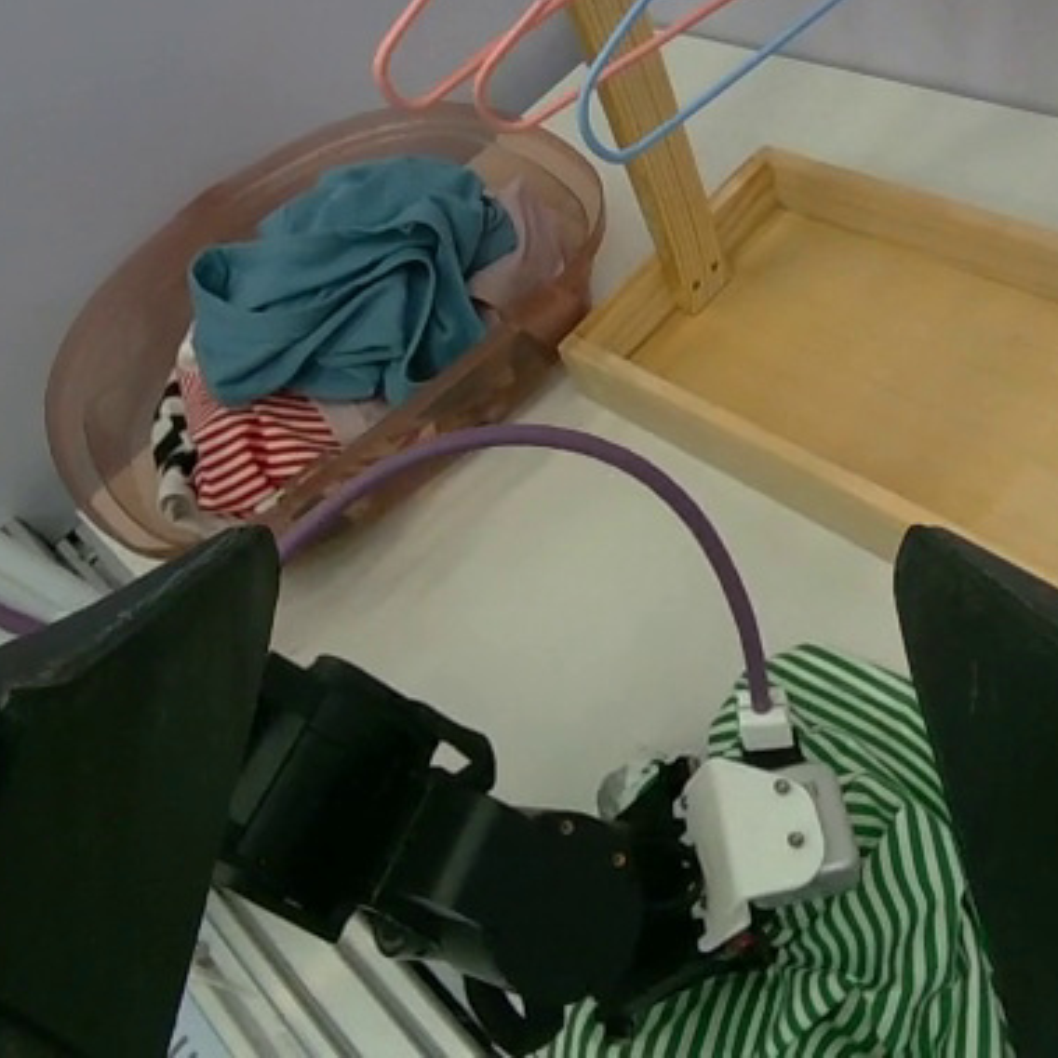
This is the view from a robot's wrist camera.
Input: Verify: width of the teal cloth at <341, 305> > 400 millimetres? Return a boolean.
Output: false
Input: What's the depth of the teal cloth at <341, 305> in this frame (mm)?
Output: 738 millimetres
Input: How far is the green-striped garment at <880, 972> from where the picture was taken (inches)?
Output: 17.9 inches
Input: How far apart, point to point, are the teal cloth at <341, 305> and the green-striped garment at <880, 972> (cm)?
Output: 50.7 centimetres
